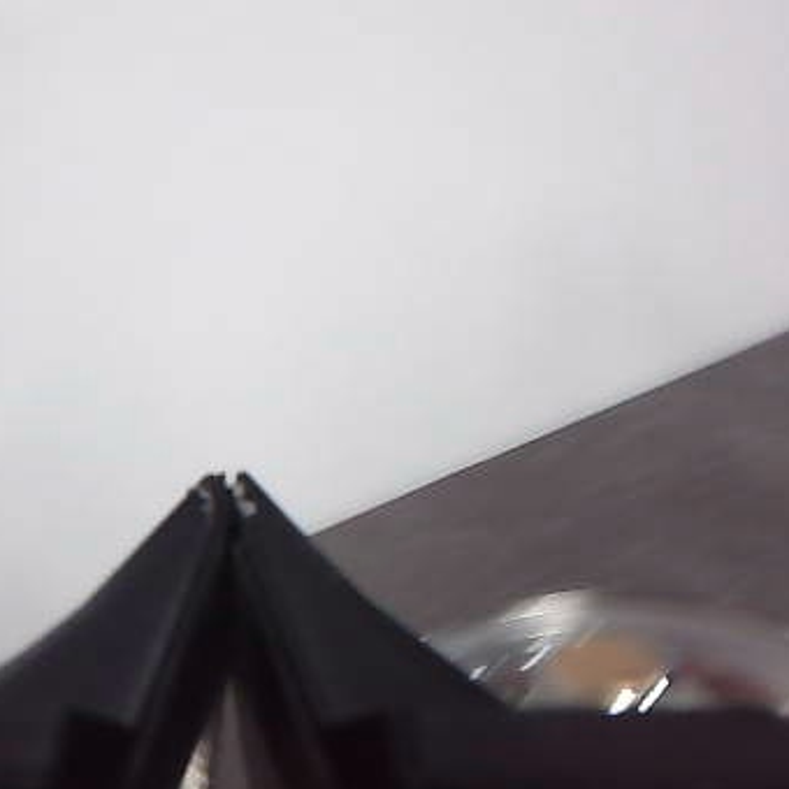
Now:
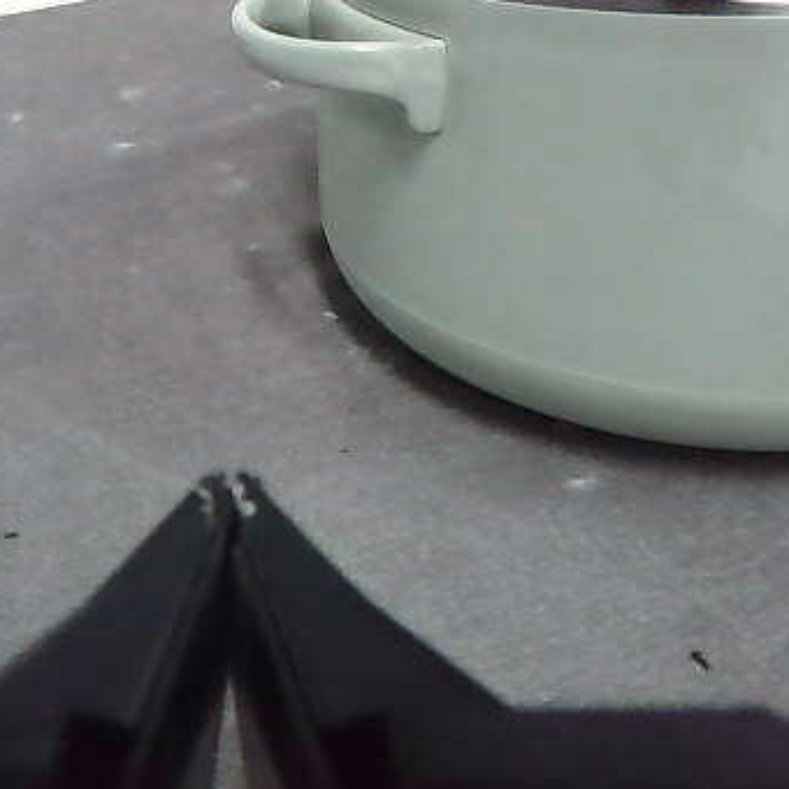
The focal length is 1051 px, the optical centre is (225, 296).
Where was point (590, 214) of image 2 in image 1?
out of view
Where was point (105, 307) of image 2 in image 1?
out of view
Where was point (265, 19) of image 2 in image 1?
out of view
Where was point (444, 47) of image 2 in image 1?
out of view
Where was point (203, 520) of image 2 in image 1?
on the gripper
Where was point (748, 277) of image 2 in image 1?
out of view
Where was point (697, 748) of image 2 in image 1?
on the gripper
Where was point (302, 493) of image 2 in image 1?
out of view
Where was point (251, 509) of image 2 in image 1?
on the gripper
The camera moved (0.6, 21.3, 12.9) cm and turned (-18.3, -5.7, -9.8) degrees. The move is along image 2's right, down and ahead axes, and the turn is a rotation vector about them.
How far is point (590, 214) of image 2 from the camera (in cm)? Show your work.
Same point in image 1: out of view, so can't triangulate
Depth ≈ 26.0 cm
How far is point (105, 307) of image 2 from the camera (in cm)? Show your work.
Same point in image 1: out of view, so can't triangulate
Depth ≈ 41.2 cm
